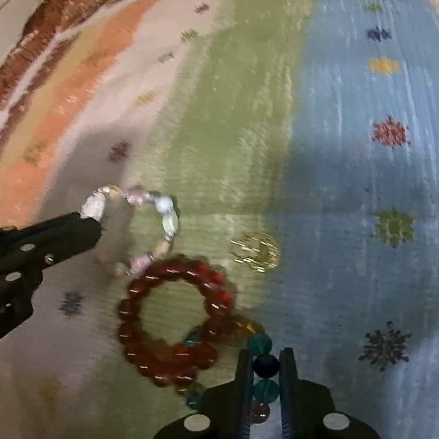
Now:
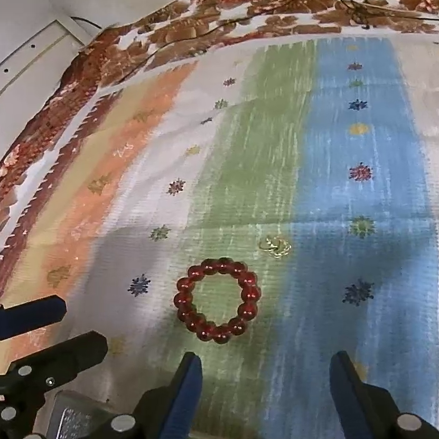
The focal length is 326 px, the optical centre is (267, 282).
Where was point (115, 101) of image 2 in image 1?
[71, 46]
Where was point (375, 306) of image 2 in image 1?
[410, 375]
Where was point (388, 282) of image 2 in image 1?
[433, 334]
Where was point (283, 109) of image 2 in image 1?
[272, 36]
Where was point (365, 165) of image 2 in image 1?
[396, 121]
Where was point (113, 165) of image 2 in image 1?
[53, 125]
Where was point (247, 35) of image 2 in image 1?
out of view
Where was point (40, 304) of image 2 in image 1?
moved
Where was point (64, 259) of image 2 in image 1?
out of view
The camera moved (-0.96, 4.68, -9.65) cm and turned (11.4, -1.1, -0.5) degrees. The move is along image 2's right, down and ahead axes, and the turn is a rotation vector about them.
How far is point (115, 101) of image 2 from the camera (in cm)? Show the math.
Match in image 1: (71, 46)
Lens distortion: too large to triangulate
Estimated depth ~ 52.8 cm
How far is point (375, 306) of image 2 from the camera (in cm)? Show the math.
Match in image 1: (410, 375)
Lens distortion: too large to triangulate
Estimated depth ~ 21.1 cm
